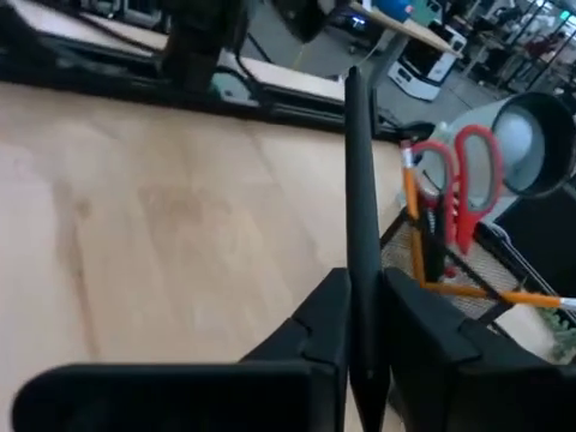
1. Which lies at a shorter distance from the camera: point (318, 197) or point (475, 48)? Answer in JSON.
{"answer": "point (318, 197)"}
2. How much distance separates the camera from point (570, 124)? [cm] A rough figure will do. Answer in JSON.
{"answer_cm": 37}
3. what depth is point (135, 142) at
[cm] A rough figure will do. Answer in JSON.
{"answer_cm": 36}
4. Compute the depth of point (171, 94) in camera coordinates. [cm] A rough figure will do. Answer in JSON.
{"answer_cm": 42}
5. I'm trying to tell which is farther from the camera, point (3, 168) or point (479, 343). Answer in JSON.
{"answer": "point (3, 168)"}
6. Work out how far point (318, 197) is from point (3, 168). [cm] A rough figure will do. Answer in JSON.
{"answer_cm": 27}
